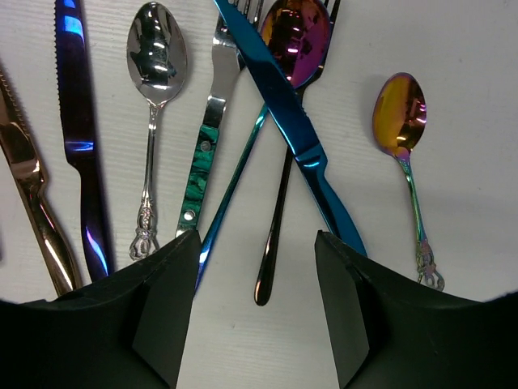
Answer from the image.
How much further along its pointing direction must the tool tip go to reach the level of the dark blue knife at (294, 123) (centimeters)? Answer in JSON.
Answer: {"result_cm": 8.0}
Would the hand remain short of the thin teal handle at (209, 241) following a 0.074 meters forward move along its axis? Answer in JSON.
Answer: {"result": false}
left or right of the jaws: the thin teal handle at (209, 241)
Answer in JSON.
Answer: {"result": "left"}
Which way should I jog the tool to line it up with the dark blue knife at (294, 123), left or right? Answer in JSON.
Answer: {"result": "right"}
